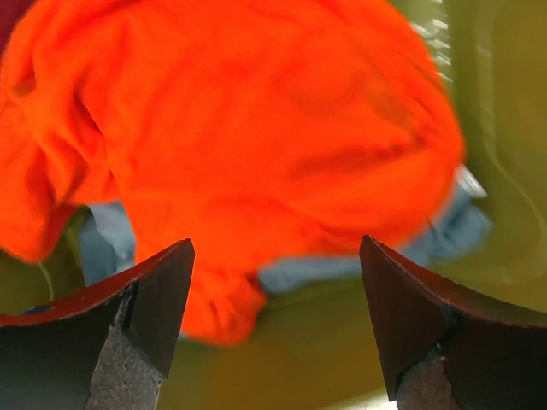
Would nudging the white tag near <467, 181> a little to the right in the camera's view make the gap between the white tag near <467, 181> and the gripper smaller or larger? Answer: larger
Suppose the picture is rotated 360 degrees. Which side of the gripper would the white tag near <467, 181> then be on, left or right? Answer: right
